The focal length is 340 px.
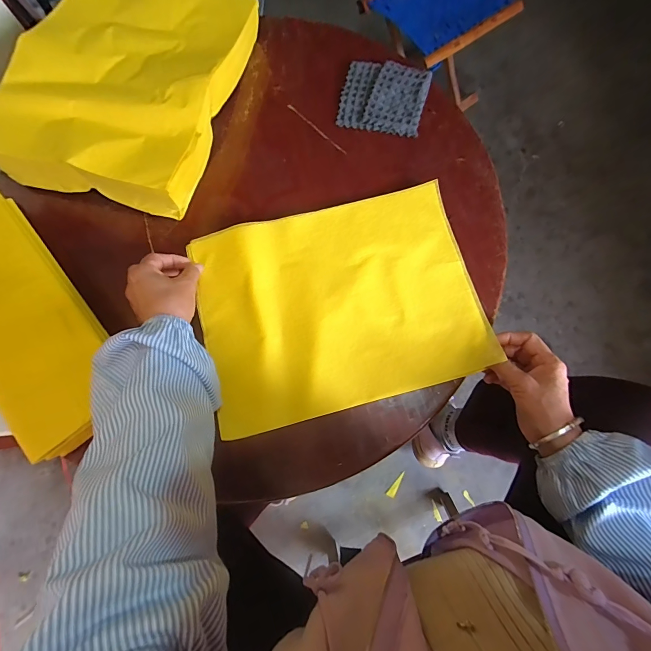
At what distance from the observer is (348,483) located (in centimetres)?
87.0

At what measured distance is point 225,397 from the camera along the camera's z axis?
1.364ft

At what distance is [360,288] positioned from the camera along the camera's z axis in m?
0.456

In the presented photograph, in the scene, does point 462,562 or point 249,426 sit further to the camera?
point 249,426

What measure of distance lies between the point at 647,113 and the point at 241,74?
1.313 m

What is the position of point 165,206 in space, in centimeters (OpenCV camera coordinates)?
(-21.9, -16.2, 46.9)

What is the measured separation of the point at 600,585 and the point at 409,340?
0.904 ft

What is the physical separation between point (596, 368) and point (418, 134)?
833mm

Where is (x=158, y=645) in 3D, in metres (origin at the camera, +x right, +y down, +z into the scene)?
(-0.095, 0.182, 0.195)

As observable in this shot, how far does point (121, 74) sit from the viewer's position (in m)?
0.471

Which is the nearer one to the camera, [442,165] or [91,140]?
[91,140]

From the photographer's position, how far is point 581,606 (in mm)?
215

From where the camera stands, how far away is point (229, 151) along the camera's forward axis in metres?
0.518

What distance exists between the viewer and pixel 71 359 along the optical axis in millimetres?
374

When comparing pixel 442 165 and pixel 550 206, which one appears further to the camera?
pixel 550 206

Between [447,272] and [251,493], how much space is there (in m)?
0.370

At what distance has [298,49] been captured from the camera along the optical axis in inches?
22.23

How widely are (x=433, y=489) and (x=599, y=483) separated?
0.614 meters

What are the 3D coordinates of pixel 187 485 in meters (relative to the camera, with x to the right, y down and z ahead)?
(-0.113, 0.130, 0.281)

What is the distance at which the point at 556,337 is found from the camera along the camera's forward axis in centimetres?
97.3

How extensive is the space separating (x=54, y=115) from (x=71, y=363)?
1.087 feet

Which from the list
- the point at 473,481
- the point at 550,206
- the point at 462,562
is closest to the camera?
the point at 462,562

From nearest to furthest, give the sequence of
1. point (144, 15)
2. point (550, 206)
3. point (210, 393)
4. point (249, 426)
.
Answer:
point (210, 393) → point (249, 426) → point (144, 15) → point (550, 206)
